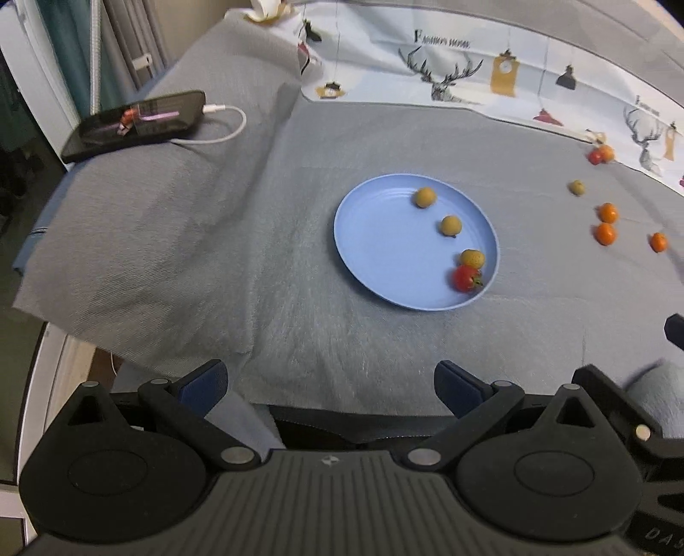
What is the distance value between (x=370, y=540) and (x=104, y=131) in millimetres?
362

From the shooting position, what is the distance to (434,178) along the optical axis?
425mm

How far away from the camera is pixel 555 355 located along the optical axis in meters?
0.293

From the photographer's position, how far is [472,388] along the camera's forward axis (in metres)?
0.107

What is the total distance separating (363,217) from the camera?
37.4 cm

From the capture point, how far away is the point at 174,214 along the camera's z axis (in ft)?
0.773

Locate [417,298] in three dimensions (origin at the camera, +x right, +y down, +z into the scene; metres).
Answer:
(0.089, 0.013, 0.326)

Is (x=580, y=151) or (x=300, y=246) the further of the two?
(x=580, y=151)

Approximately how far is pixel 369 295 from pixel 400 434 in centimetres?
14.6

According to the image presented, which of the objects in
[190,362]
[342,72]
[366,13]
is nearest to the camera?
[190,362]

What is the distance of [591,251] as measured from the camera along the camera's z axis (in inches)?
14.19

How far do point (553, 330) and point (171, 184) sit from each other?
0.426 m

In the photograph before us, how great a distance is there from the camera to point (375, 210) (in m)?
0.381

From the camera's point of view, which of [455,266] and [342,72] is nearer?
[455,266]

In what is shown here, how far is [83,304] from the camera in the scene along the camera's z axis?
171 millimetres

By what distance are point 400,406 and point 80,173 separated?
378 millimetres

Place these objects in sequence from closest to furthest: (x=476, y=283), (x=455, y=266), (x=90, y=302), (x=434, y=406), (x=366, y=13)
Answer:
(x=90, y=302)
(x=434, y=406)
(x=476, y=283)
(x=455, y=266)
(x=366, y=13)

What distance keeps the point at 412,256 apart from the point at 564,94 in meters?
0.627

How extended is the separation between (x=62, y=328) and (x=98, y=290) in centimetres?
4.1

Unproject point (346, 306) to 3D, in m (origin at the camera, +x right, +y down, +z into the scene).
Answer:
(0.013, 0.021, 0.326)

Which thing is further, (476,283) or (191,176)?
(476,283)

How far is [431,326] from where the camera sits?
12.47 inches

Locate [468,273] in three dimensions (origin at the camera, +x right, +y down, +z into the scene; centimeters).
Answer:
(14.3, -1.3, 31.7)
